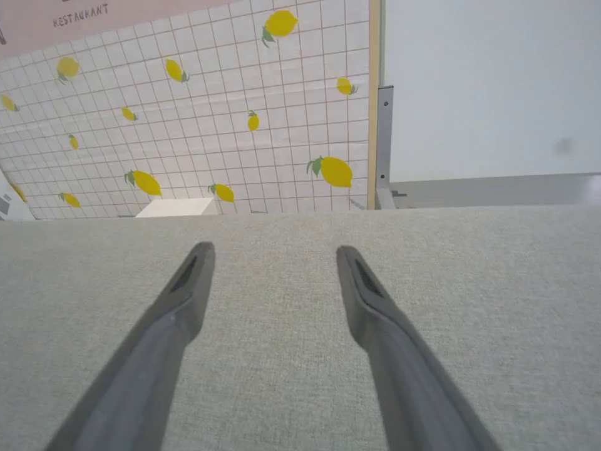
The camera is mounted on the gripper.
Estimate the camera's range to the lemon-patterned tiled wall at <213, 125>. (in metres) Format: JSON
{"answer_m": 0.820}
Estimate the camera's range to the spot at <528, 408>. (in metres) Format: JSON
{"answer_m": 0.165}
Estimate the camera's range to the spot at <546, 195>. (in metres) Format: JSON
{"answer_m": 1.004}
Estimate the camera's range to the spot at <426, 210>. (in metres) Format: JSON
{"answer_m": 0.353}
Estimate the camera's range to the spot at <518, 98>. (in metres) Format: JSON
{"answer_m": 0.872}
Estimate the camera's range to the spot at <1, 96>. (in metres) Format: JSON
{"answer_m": 0.837}
